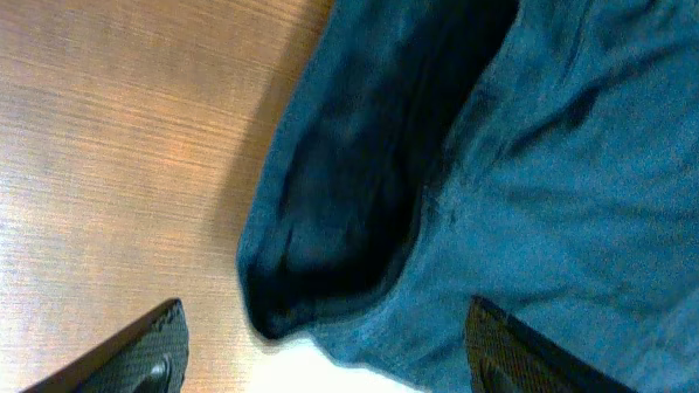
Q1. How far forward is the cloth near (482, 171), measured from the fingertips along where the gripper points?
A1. Approx. 0.071 m.

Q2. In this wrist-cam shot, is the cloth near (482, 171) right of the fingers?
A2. Yes

